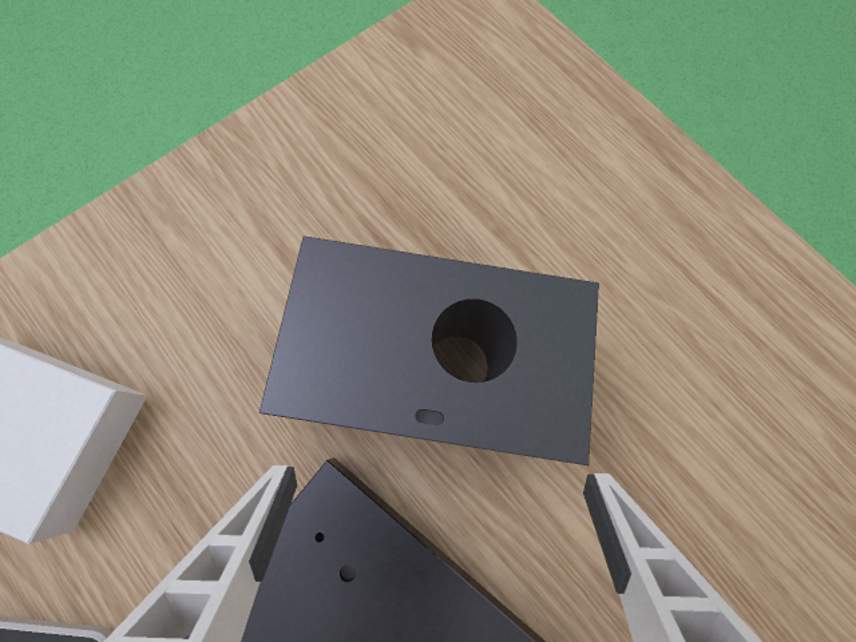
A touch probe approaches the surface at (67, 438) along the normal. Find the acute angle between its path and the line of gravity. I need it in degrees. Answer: 0
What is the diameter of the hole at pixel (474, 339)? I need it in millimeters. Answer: 34
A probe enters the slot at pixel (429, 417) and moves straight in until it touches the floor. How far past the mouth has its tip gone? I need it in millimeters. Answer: 5
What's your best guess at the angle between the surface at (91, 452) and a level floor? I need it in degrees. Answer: 90
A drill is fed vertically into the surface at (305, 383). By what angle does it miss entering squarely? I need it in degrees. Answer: 0
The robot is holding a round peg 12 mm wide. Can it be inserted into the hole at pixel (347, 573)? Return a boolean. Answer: false
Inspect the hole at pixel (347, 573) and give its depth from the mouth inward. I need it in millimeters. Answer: 5
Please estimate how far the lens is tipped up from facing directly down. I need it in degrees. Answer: 15
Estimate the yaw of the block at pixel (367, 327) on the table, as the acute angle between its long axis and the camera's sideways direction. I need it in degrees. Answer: 9
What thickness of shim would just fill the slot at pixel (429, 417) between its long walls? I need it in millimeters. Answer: 5
